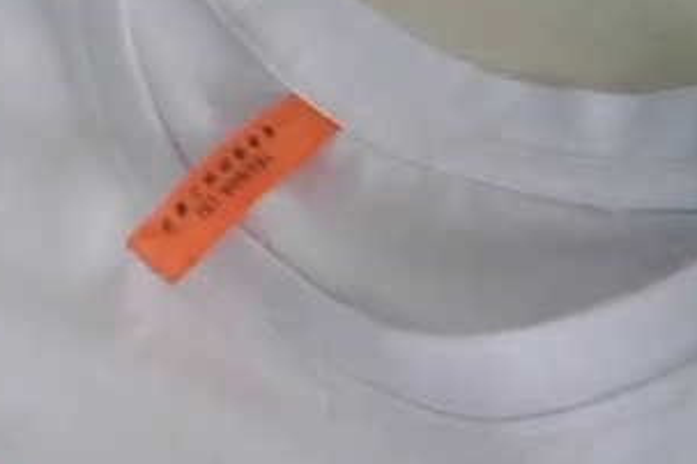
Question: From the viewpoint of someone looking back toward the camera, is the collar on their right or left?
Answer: left

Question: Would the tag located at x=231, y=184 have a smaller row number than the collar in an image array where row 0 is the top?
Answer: yes

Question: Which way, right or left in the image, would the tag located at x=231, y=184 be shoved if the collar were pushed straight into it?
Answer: left

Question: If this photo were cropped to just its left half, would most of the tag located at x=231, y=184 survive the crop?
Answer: yes

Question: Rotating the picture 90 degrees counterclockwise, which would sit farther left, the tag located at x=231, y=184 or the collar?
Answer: the tag

